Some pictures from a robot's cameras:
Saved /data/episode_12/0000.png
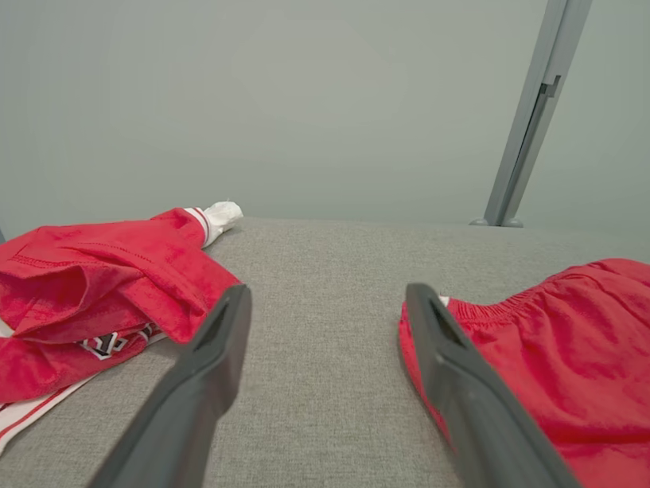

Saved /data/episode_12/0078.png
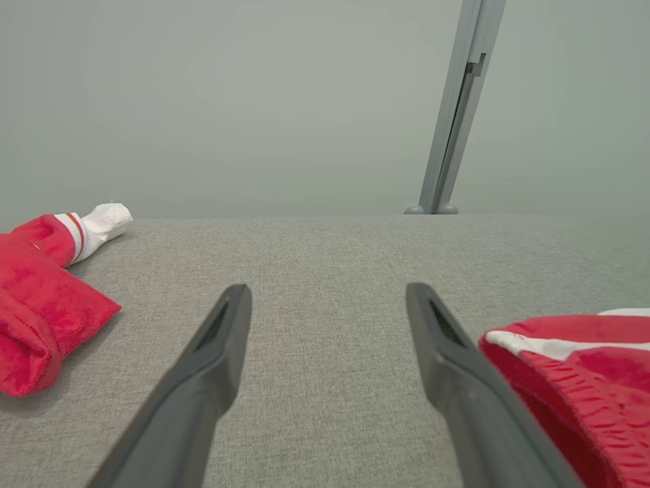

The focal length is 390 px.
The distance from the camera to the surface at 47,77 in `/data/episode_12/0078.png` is 55.5 centimeters.
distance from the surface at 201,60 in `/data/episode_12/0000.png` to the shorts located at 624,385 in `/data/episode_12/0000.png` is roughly 66.2 centimeters
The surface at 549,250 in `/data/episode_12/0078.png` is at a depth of 36.8 centimeters.
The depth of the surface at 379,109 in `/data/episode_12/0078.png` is 64.5 centimeters.
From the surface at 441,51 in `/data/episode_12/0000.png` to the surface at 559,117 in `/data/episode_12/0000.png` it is 24.7 centimeters.
